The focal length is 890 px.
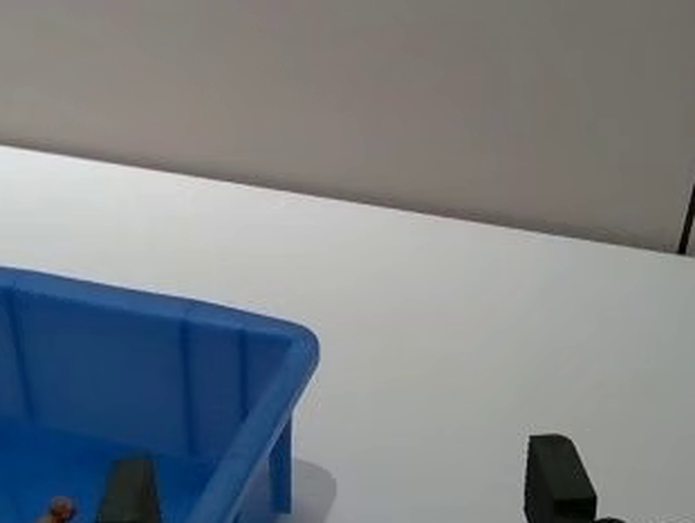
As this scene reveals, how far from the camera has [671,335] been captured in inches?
17.83

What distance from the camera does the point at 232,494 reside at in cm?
25.0

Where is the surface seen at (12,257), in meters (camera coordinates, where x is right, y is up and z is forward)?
(-0.192, 0.003, 0.498)

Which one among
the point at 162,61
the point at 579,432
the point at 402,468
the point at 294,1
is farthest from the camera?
the point at 162,61

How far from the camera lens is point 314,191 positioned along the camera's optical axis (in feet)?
1.927

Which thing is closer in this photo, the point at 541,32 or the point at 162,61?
the point at 541,32

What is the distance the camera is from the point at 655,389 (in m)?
0.415

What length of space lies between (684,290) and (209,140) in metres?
0.312

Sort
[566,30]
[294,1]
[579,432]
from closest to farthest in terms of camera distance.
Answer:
[579,432] → [566,30] → [294,1]

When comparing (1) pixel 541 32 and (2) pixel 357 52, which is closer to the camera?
(1) pixel 541 32

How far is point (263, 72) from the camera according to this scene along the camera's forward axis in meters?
0.558

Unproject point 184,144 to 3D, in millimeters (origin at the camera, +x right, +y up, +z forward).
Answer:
(-111, 80, 600)

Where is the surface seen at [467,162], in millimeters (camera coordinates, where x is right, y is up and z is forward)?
(74, 61, 547)

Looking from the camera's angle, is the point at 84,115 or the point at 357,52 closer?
the point at 357,52

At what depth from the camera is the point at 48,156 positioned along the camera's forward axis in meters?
0.613

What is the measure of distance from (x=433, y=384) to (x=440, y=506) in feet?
0.249

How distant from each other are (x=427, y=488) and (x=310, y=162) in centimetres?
27.9

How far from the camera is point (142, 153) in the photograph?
2.009 feet

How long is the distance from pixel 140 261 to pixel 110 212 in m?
0.065

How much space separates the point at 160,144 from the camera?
0.606 metres

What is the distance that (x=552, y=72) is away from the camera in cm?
50.5

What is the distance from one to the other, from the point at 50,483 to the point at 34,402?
0.038 meters

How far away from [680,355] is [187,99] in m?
0.343
